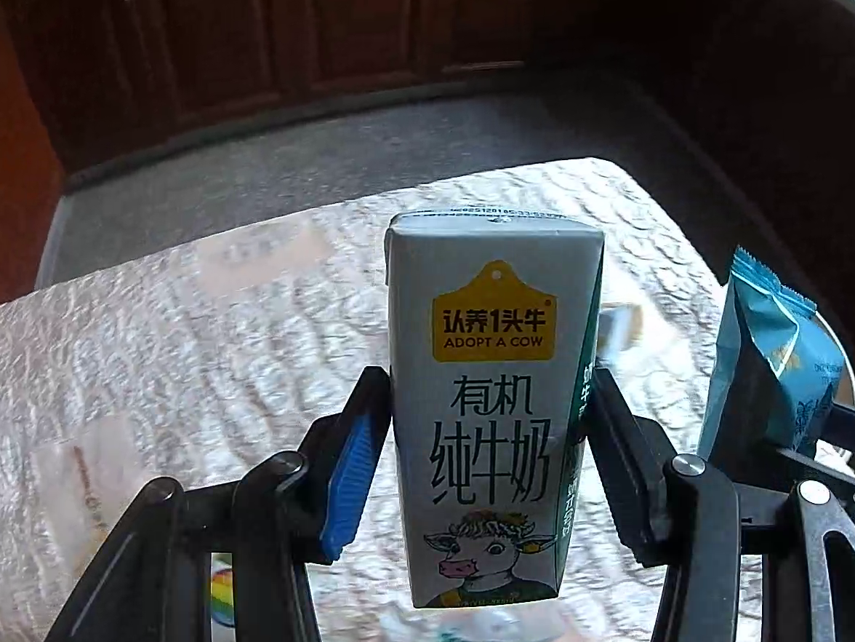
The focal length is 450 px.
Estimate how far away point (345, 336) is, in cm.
28.4
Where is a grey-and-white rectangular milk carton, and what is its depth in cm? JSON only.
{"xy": [494, 294], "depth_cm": 9.1}
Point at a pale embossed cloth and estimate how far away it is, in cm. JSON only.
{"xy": [195, 360], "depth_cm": 25.3}
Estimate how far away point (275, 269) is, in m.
0.31
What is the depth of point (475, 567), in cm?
10.5
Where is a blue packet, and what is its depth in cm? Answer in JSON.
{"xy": [776, 363], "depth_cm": 11.7}
